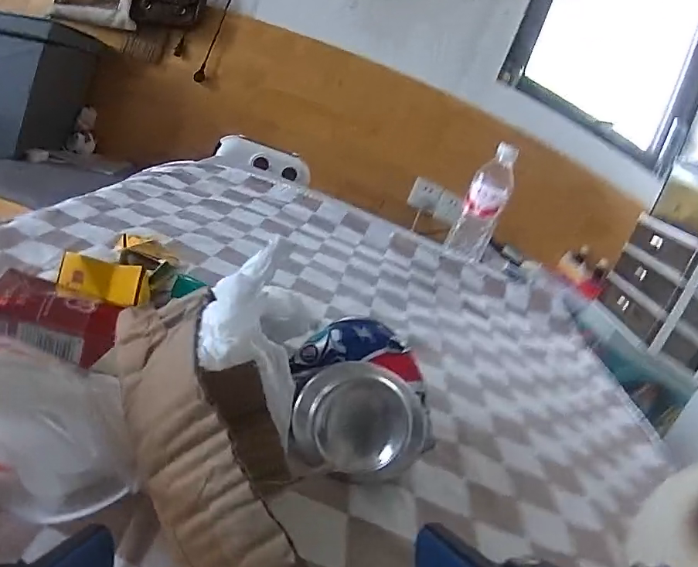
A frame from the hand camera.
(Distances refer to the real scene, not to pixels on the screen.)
Going straight from pixel 314,141 to pixel 390,522 covers 1.47 m.
Along the camera's viewing axis, pixel 314,141 is 1.63 m out.
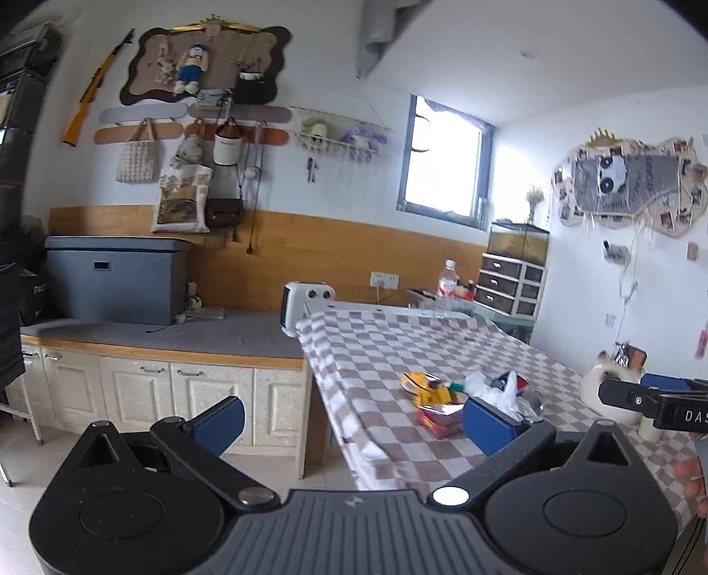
Going straight from pixel 182,70 to pixel 249,387 covers 1.71 m.
Along the camera's viewing axis, pixel 509,97 is 1.40 m out.
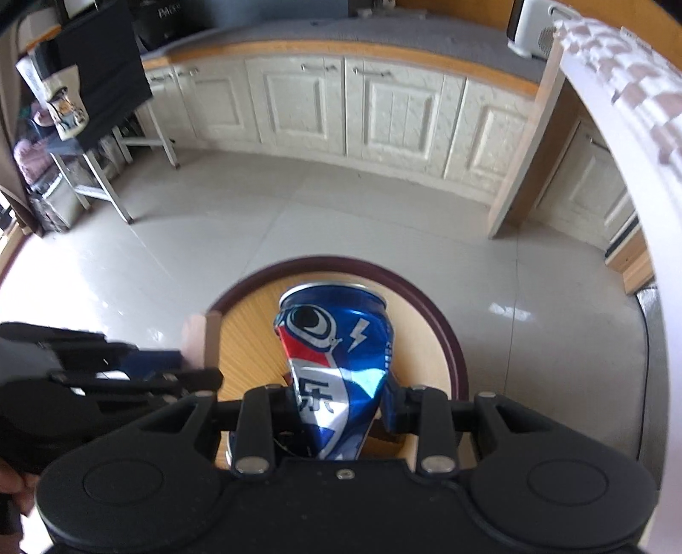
Going straight from pixel 436,290 to pixel 288,511 covers 0.85 m.
Along the camera's viewing axis, pixel 495,341 is 0.78 m out.
